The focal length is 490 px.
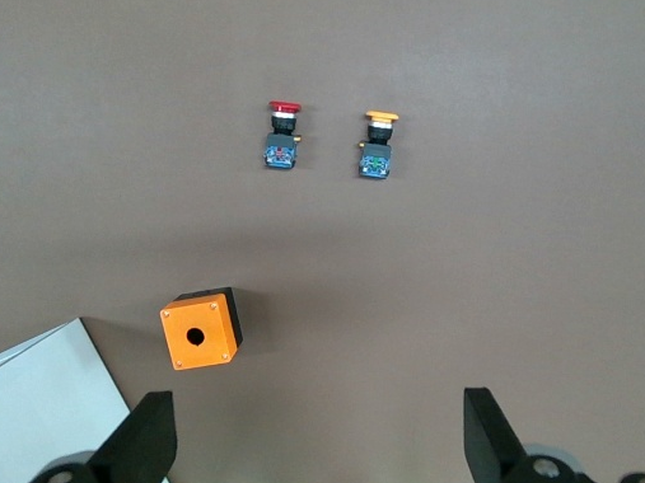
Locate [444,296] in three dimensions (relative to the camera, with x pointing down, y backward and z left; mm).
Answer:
(71, -633, -158)

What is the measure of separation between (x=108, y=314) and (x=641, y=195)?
705 mm

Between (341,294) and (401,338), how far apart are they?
99 millimetres

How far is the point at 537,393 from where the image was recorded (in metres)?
0.650

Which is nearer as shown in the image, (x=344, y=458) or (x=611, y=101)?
(x=611, y=101)

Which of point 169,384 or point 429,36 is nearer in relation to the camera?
point 429,36

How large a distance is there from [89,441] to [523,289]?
0.563 meters

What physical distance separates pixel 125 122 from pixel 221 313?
10.52 inches

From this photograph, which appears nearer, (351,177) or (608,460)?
(351,177)

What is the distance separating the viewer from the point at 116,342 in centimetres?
68.6

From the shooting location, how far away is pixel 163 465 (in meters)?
0.146

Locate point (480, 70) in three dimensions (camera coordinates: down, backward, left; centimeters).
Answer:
(-20.5, -57.0, -18.9)

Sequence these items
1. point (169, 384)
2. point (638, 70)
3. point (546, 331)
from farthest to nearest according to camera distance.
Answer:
point (169, 384), point (546, 331), point (638, 70)

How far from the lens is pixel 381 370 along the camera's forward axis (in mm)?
662

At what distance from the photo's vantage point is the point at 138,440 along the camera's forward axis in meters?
0.129

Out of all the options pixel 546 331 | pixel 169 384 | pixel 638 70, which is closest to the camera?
pixel 638 70

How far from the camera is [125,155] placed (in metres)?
0.631

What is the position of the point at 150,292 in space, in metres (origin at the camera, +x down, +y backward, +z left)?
(0.067, -0.667, 0.226)

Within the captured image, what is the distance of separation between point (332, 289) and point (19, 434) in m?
0.367

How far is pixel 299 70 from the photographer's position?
0.589m

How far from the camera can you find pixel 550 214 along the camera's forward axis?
1.964 feet

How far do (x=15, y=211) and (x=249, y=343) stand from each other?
350 millimetres

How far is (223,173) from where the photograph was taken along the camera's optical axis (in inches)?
24.58
